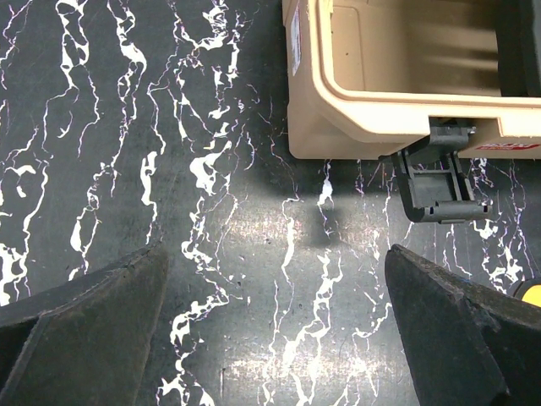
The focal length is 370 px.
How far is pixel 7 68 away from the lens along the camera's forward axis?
35.1 centimetres

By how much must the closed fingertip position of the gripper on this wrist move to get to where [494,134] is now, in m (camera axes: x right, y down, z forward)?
(0.141, -0.063, 0.079)

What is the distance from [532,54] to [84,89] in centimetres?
37.6

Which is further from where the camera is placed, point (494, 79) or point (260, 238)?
point (494, 79)

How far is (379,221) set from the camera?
0.38 metres

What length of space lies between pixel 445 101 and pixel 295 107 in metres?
0.14

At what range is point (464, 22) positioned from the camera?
0.43 meters

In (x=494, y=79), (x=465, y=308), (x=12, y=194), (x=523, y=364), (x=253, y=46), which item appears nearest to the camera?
(x=523, y=364)

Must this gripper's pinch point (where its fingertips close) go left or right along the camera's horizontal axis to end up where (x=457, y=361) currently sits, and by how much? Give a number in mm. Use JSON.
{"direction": "right", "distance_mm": 44}

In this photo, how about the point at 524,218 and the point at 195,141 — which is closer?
the point at 195,141

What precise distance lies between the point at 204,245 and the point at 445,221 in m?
0.22

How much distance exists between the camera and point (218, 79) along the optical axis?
0.38 metres

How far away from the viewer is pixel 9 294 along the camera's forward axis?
0.32 meters

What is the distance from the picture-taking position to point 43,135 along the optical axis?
34.6 centimetres

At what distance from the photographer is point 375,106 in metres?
0.21

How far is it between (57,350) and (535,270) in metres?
0.48

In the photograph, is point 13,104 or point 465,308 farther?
point 13,104

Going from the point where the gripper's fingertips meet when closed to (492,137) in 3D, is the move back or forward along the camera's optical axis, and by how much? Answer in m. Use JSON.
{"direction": "forward", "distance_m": 0.081}

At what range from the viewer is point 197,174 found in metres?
0.36

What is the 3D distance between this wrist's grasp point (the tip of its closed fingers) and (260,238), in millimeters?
214

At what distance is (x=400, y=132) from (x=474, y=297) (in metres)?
0.14

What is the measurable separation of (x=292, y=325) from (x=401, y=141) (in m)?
0.21

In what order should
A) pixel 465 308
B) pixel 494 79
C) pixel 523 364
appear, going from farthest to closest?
pixel 494 79
pixel 465 308
pixel 523 364

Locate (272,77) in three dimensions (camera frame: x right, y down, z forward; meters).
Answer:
(0.003, -0.134, 0.390)

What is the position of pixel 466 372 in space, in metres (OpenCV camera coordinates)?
(0.046, 0.040, 0.084)

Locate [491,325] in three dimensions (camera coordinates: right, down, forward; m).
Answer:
(0.046, 0.026, 0.074)

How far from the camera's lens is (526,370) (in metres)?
0.06
